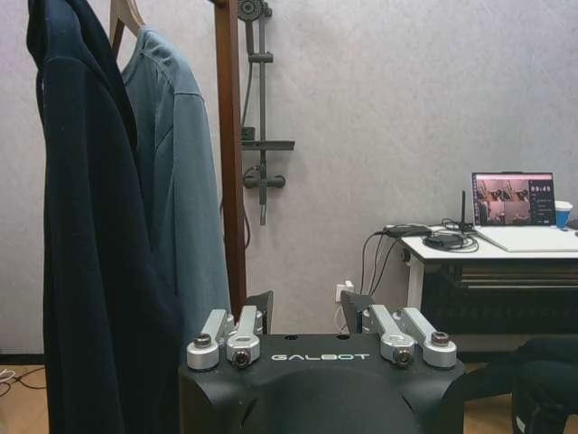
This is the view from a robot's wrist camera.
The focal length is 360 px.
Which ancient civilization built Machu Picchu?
The Inca
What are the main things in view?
Hanging clothes, shower fixture, gripper, table, screen, cables, cup
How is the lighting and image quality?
Evenly lit indoors, slightly soft and grainy
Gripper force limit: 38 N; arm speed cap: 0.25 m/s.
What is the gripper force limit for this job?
38 N
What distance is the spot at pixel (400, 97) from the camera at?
158 centimeters
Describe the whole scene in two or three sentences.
Two garments, one dark navy and one blue-grey, hang on the left beside a brown upright post, with a dark shower fixture on the pale wall behind them. A black gripper with silver linkages reaches in from the bottom. On the right, a white table holds a screen, cables and small electronic devices.
